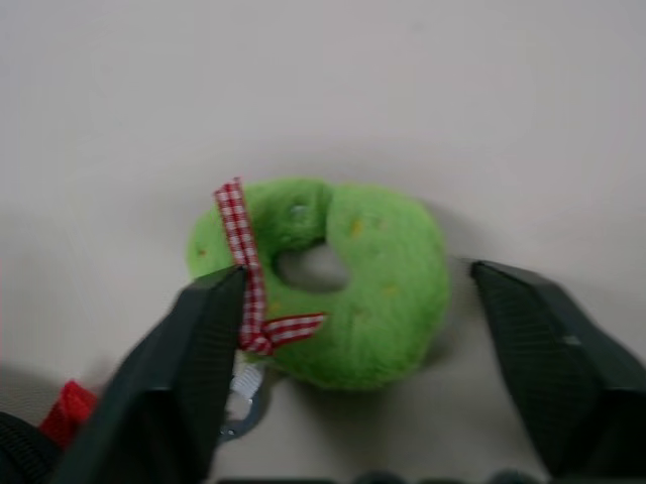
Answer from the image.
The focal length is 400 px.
Operator: Depth reading at pixel [281, 322]? Roughly is fine.
Robot: 4 inches
Operator: Say the depth of pixel [418, 341]. Roughly is fine.
Robot: 4 inches
Operator: Estimate the distance between the camera and pixel [359, 382]. Roughly is fine.
Robot: 4 inches
Operator: Along the viewing direction, how far away is pixel [419, 328]? Roughly is fine.
Robot: 4 inches
